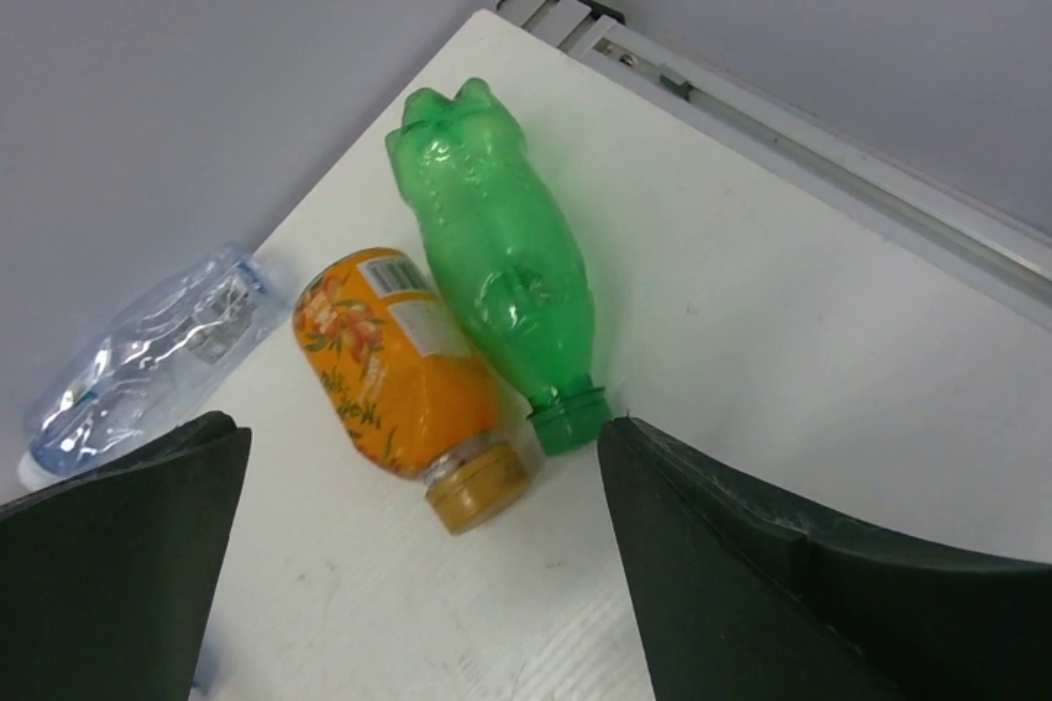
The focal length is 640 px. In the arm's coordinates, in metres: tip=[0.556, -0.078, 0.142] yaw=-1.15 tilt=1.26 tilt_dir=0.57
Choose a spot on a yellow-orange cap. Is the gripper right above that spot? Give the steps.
Yellow-orange cap: pixel (482, 485)
Where the gripper would land: (557, 493)
Error right in the picture ≈ -0.021 m
Error up in the picture ≈ 0.000 m
Picture right, in the arm's axes = (cos(yaw), sin(yaw)) = (cos(-1.15), sin(-1.15)) = (0.408, -0.913)
Picture up, in the arm's axes = (-sin(yaw), cos(yaw)) = (0.913, 0.408)
Move = error right * picture right + error up * picture up = -0.021 * (0.408, -0.913) + 0.000 * (0.913, 0.408) = (-0.009, 0.019) m
Goal = tip + move = (0.556, -0.078) + (-0.009, 0.019) = (0.547, -0.059) m
Length of the move = sqrt((-0.009)^2 + 0.019^2) = 0.021 m
Lined up (within 0.02 m)? 0.021 >= 0.02, so no
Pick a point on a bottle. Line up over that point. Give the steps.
Bottle: pixel (504, 259)
Where the gripper would land: (557, 493)
Error right in the picture ≈ -0.002 m
Error up in the picture ≈ 0.084 m
Picture right, in the arm's axes = (cos(yaw), sin(yaw)) = (cos(-1.15), sin(-1.15)) = (0.408, -0.913)
Picture up, in the arm's axes = (-sin(yaw), cos(yaw)) = (0.913, 0.408)
Move = error right * picture right + error up * picture up = -0.002 * (0.408, -0.913) + 0.084 * (0.913, 0.408) = (0.076, 0.036) m
Goal = tip + move = (0.556, -0.078) + (0.076, 0.036) = (0.632, -0.042) m
Length of the move = sqrt(0.076^2 + 0.036^2) = 0.084 m
Lined up before the move (within 0.02 m)? 0.084 >= 0.02, so no
